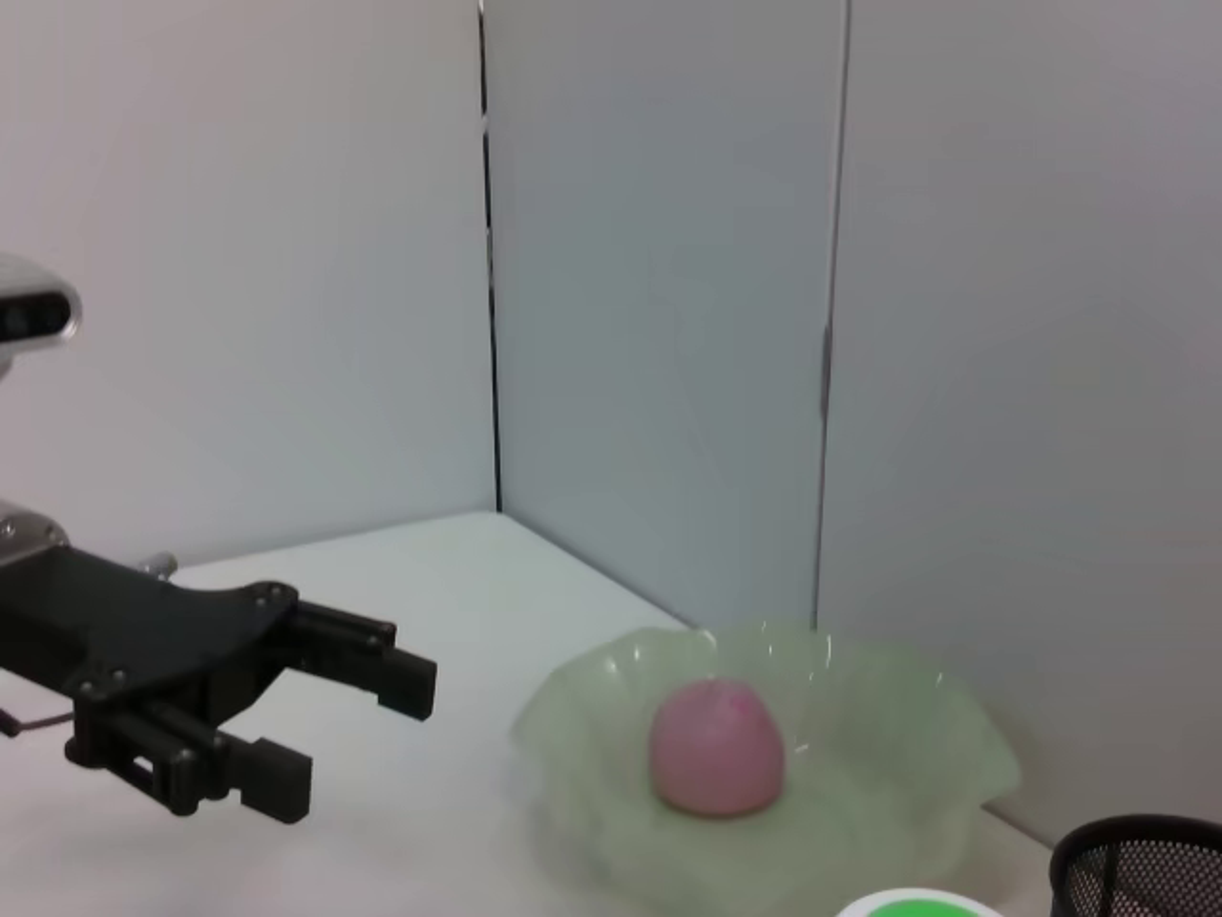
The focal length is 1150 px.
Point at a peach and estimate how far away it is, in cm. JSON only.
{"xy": [716, 747], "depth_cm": 52.9}
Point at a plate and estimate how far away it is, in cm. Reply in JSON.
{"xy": [900, 755], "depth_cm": 54.8}
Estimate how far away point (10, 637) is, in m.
0.395
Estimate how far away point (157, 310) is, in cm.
80.7
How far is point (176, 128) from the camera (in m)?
0.783
